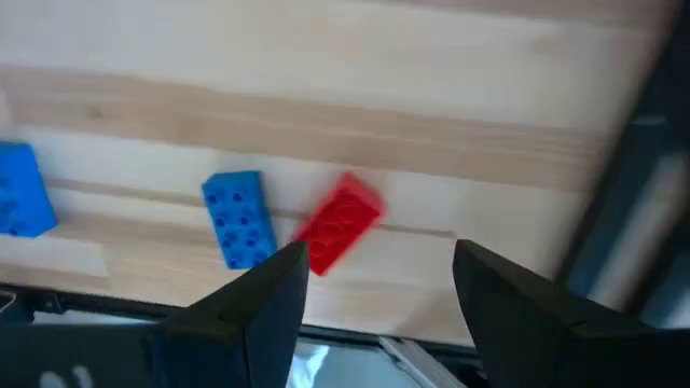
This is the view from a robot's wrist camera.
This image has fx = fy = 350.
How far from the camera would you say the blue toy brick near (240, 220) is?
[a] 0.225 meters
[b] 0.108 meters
[a] 0.225 meters
